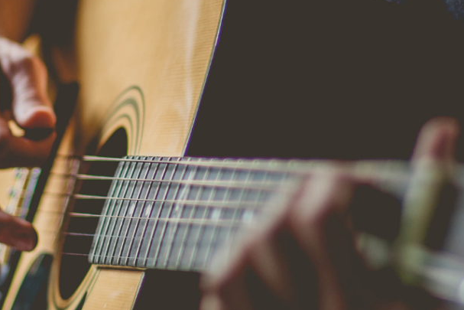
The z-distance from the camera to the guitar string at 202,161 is 16.9 in.
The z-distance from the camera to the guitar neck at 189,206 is 16.8 in.
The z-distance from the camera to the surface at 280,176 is 15.0 in.
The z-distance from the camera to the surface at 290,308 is 14.4 in.
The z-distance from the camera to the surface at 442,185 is 13.3 in.
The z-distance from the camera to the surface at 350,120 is 18.9 in.
